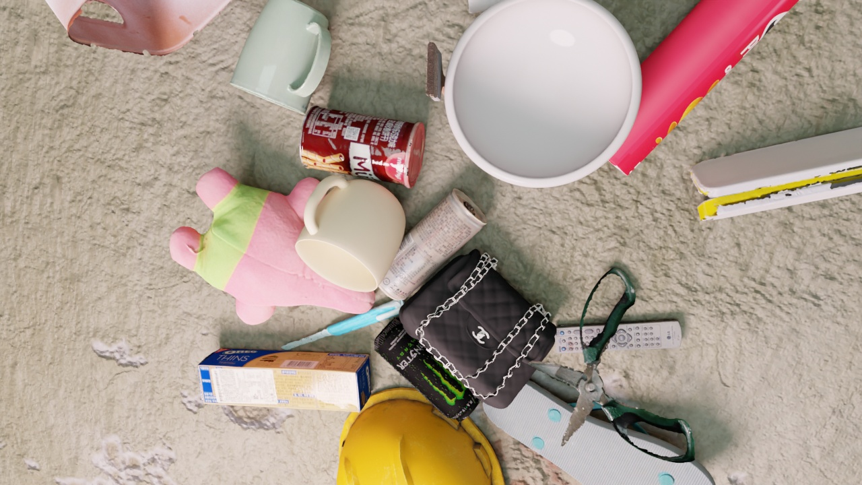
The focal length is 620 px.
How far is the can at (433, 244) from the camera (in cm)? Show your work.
Endpoints: (381, 291), (473, 202)
Actual size: about 14.3 cm
Size in pixels = sqrt((473 - 381)^2 + (291 - 202)^2) = 128 px
Distance from the camera = focal length * actual size / size in pixels = 620 * 14.3 / 128 = 69.3 cm
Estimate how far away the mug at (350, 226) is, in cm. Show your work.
Endpoints: (372, 181), (331, 283)
Actual size: about 11.6 cm
Size in pixels = sqrt((372 - 331)^2 + (283 - 181)^2) = 110 px
Distance from the camera = focal length * actual size / size in pixels = 620 * 11.6 / 110 = 65.4 cm
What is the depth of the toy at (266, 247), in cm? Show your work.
Endpoints: (199, 180), (371, 306)
Actual size: about 24.6 cm
Size in pixels = sqrt((371 - 199)^2 + (306 - 180)^2) = 213 px
Distance from the camera = focal length * actual size / size in pixels = 620 * 24.6 / 213 = 71.6 cm
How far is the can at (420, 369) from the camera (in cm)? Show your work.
Endpoints: (382, 329), (467, 416)
Actual size: about 14.2 cm
Size in pixels = sqrt((467 - 382)^2 + (416 - 329)^2) = 122 px
Distance from the camera = focal length * actual size / size in pixels = 620 * 14.2 / 122 = 72.2 cm
